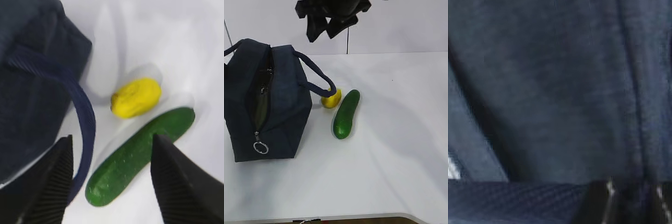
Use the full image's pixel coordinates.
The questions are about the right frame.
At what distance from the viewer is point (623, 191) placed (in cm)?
11.1

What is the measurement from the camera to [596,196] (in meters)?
0.108

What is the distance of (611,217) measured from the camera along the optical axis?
0.326 feet

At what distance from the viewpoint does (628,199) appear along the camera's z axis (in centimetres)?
11.1

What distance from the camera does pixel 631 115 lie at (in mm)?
112

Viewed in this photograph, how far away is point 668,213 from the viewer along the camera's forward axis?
9.9cm

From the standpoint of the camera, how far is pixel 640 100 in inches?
4.36
